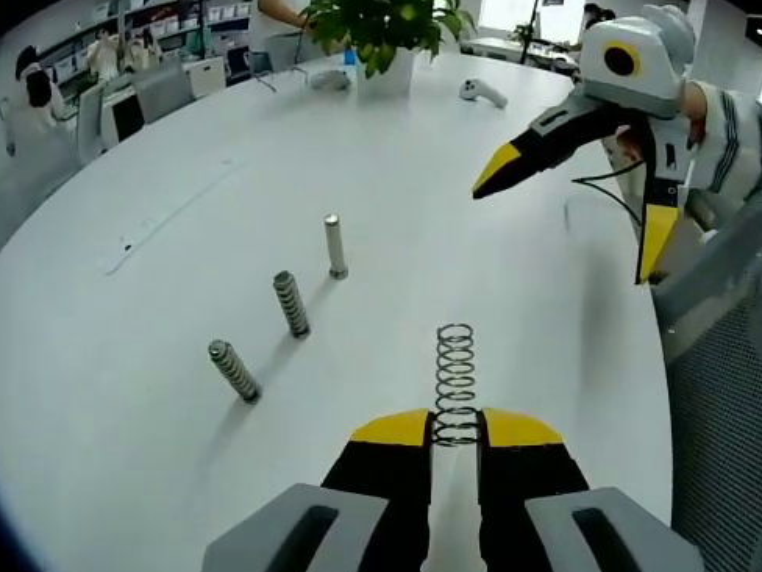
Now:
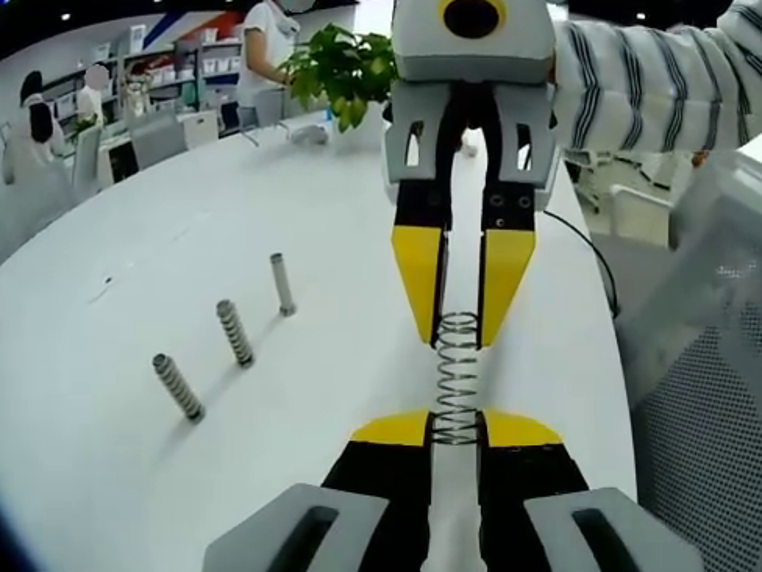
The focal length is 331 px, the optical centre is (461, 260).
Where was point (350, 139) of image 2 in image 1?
[374, 85]
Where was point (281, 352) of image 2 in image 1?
[338, 321]
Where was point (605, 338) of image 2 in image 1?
[644, 306]
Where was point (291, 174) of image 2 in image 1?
[315, 121]
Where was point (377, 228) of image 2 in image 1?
[418, 182]
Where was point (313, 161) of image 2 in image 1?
[335, 107]
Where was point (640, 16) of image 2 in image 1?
out of view
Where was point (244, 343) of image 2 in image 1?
[301, 315]
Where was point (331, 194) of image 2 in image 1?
[363, 144]
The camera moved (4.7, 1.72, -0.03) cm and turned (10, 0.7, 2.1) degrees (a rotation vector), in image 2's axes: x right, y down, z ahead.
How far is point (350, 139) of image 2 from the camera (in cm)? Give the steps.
In image 1: (374, 85)
Lens distortion: too large to triangulate
Estimated depth: about 74.2 cm
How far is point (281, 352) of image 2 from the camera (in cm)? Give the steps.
In image 1: (338, 321)
Lens distortion: too large to triangulate
Estimated depth: about 22.7 cm
